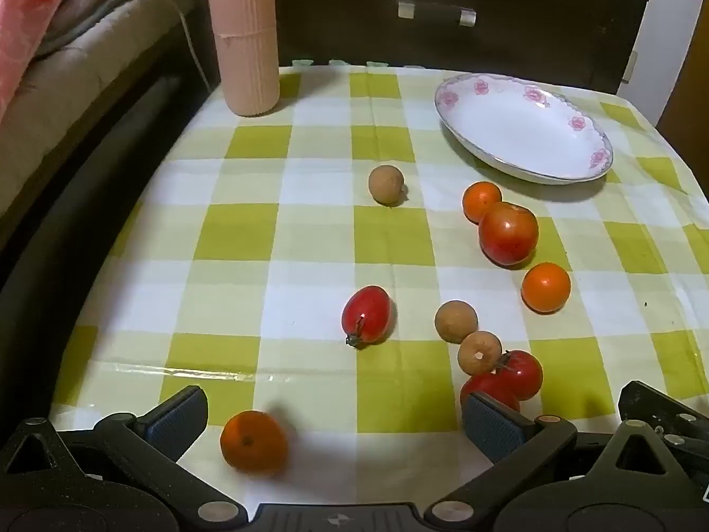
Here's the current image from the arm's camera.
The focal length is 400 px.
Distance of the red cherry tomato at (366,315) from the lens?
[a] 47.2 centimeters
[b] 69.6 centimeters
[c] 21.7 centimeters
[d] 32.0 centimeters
c

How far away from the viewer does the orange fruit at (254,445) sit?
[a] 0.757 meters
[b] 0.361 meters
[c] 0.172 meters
c

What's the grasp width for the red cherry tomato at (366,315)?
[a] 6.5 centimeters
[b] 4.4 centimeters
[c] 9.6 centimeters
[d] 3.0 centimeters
d

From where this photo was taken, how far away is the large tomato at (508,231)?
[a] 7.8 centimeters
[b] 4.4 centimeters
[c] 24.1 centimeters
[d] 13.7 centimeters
c

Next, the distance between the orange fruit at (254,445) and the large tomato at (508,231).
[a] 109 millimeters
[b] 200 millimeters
b

